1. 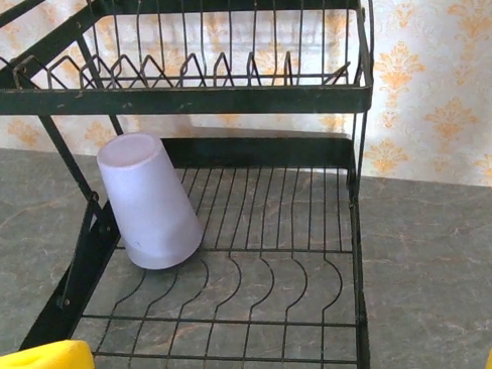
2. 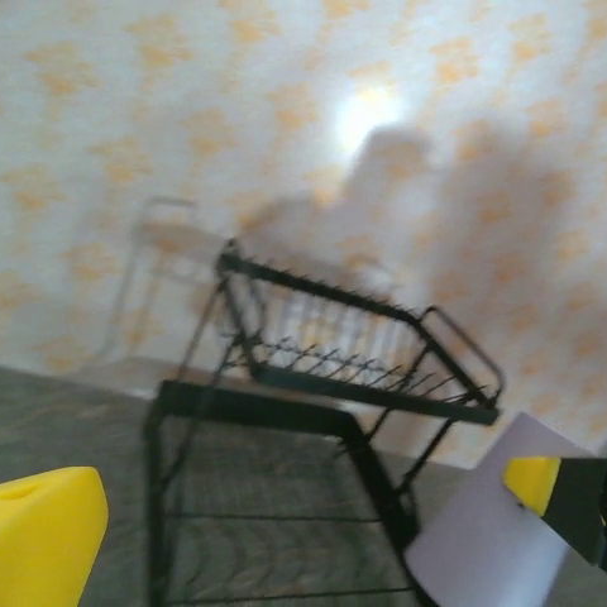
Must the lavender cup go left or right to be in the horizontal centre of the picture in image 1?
right
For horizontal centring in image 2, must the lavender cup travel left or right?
left
